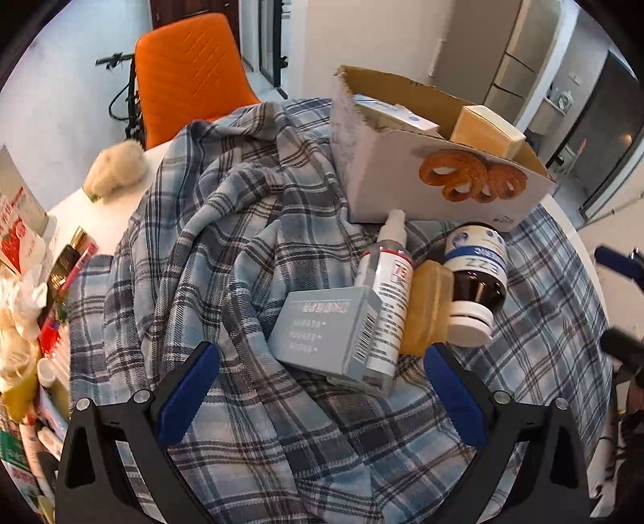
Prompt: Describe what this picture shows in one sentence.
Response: A robot gripper reaches over a table draped in plaid fabric that holds bottles, a small grey box and an open carton, with an orange chair behind it.

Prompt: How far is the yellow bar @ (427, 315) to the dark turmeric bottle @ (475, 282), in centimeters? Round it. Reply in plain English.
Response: Around 4 centimetres, point to point.

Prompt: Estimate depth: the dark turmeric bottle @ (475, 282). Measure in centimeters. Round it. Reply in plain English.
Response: Around 14 centimetres.

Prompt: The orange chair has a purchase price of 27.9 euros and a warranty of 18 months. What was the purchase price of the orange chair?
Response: The orange chair's purchase price was 27.9 euros.

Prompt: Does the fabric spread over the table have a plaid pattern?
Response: Yes, it is plaid.

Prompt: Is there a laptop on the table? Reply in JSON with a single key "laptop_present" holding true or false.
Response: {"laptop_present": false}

